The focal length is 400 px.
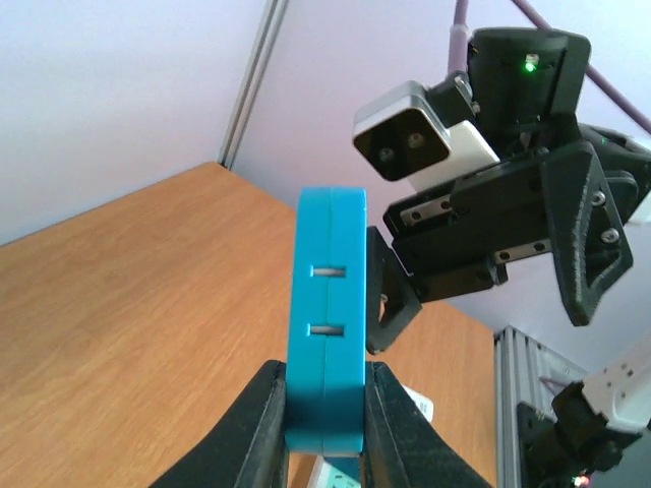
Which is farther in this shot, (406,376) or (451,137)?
(406,376)

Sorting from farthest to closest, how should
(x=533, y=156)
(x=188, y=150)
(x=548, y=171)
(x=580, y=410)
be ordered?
(x=188, y=150)
(x=580, y=410)
(x=533, y=156)
(x=548, y=171)

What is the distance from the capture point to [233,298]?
23.25 inches

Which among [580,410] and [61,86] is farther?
[580,410]

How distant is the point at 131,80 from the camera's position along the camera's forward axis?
0.549 m

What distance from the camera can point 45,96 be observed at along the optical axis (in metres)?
0.447

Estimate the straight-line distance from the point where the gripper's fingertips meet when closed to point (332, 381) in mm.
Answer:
15

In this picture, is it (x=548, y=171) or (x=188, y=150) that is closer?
(x=548, y=171)

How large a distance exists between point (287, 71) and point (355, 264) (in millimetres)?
793

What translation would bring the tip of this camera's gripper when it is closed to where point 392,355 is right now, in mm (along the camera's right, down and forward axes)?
(111, 149, 541)

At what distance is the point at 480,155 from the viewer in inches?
8.68

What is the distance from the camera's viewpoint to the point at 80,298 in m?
0.485

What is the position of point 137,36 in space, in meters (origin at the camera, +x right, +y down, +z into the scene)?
(-0.241, -0.268, 0.516)

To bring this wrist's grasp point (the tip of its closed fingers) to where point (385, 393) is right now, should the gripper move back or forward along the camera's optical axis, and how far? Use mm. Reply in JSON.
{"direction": "back", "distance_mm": 20}

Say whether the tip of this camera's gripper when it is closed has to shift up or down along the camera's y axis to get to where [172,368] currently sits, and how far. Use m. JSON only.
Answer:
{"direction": "down", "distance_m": 0.115}

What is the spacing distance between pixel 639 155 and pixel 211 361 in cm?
46.6

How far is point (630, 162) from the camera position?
26.4cm

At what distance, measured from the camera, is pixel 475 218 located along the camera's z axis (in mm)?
226

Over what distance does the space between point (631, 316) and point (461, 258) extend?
73.8 cm

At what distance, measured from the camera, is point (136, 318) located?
1.623ft

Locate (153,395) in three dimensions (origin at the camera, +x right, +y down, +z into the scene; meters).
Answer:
(-0.184, 0.169, 0.430)

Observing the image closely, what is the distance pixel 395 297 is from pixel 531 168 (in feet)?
0.348

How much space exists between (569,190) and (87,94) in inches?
21.35

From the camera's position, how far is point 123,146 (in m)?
0.608

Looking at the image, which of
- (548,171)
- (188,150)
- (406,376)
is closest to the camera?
(548,171)

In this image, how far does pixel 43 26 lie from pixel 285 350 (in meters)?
0.463

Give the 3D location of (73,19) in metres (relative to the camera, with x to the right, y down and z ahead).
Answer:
(-0.270, -0.240, 0.428)
